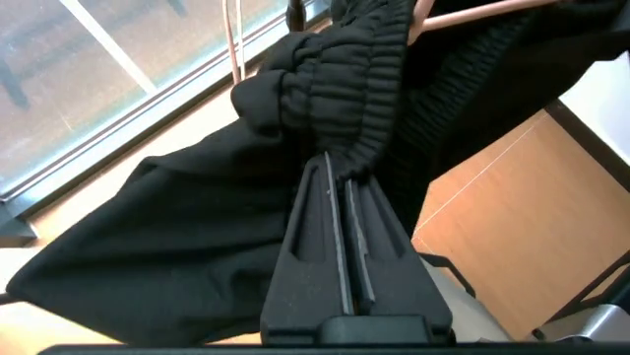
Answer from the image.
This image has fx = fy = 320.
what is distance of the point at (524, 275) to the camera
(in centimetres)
118.7
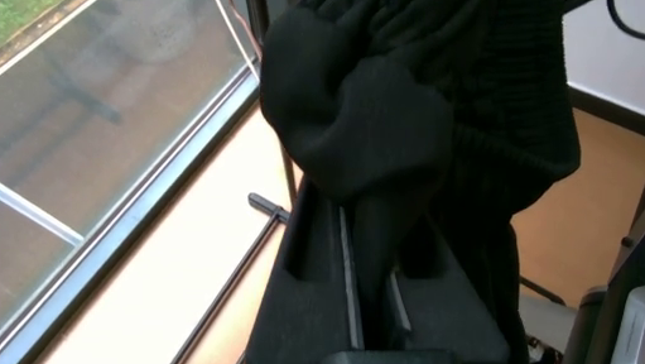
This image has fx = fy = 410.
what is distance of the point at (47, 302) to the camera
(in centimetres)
122.9
